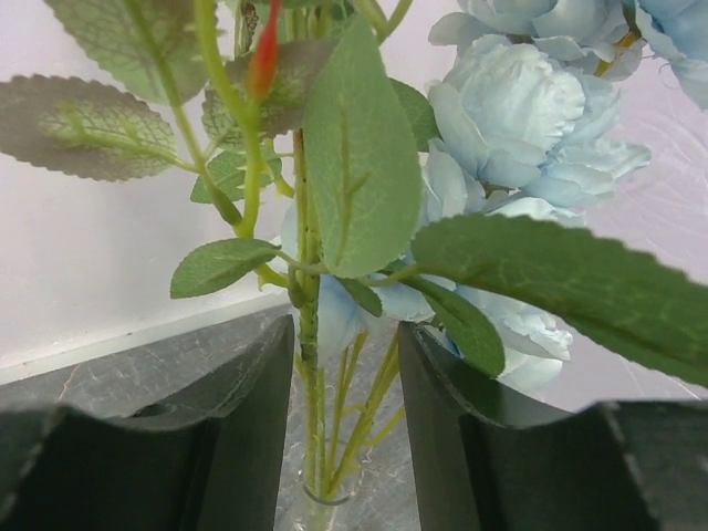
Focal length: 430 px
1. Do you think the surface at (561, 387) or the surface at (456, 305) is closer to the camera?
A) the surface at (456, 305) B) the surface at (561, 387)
A
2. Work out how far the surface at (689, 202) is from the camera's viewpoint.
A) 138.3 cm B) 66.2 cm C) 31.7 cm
C
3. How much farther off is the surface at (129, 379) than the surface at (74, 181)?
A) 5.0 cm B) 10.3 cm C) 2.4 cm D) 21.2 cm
B
